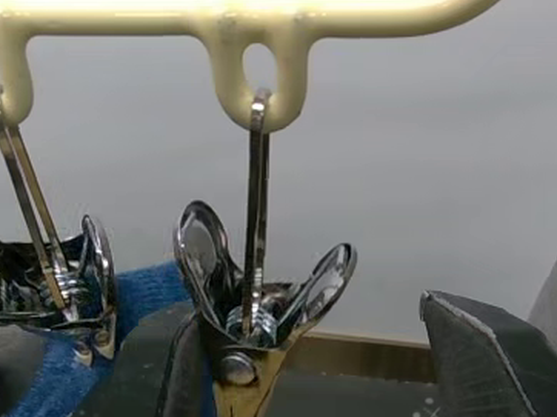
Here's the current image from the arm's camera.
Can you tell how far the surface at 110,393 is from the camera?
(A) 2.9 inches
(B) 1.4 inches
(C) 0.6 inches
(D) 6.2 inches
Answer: A
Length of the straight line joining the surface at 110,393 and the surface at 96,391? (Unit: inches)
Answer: 0.1 inches
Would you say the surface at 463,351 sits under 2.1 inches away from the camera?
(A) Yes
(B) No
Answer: B
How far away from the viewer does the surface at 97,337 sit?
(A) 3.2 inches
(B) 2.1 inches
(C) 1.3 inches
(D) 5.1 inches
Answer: D
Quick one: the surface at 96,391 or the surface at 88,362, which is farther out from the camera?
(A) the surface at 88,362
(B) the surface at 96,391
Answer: A
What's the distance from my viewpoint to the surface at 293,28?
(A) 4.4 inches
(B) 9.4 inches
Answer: A
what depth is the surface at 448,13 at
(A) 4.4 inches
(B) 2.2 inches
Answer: A
